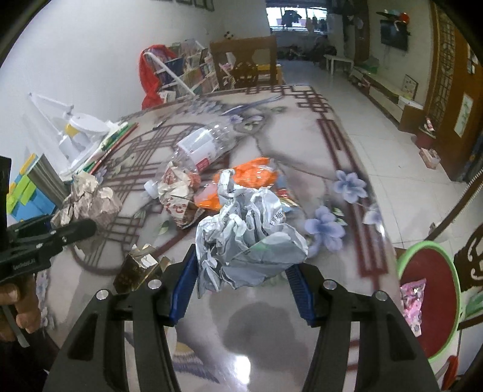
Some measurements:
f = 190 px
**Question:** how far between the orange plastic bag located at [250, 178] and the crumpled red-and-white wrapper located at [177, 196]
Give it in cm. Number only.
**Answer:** 8.9

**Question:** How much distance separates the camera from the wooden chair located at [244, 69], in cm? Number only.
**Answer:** 92.7

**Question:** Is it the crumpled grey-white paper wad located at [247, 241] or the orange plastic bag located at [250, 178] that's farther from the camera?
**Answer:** orange plastic bag

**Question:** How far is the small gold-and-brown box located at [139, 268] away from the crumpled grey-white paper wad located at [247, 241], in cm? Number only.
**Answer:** 18.3

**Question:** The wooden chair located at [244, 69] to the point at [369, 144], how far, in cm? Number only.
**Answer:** 133.3

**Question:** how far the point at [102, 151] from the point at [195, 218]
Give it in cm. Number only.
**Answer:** 42.9

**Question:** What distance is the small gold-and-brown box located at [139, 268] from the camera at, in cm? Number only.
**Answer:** 19.4

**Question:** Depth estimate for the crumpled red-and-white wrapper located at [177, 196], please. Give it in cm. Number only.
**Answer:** 21.4

